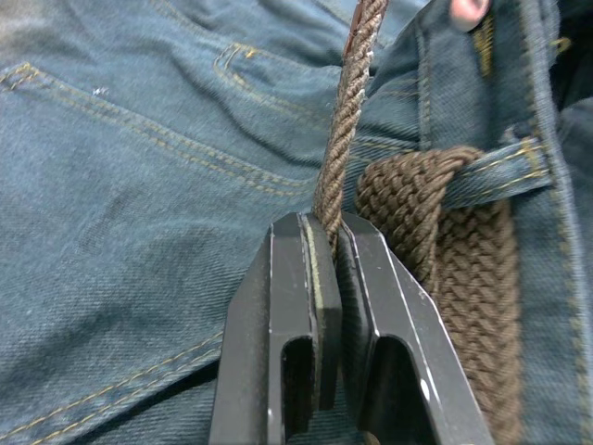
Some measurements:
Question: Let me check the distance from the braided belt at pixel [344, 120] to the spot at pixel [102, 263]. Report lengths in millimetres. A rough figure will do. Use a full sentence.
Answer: In the real scene, the braided belt at pixel [344, 120] and the spot at pixel [102, 263] are separated by 88 millimeters, point to point.

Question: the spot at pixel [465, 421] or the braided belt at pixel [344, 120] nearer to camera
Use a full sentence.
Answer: Depth-wise, of the spot at pixel [465, 421] and the braided belt at pixel [344, 120], the nearer is the spot at pixel [465, 421].

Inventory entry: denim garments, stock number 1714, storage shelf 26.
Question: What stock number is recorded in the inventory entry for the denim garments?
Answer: Stock number 1714

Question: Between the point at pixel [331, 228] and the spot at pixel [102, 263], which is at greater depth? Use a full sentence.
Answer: Of the point at pixel [331, 228] and the spot at pixel [102, 263], the camera is farther from the spot at pixel [102, 263].

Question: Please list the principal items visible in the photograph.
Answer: Denim garment, brown braided belt, gripper jaws

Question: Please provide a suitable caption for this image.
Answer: A dark gripper pinches a brown woven band threaded through a loop on blue denim.

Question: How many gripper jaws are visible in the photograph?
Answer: Two gripper jaws are visible.

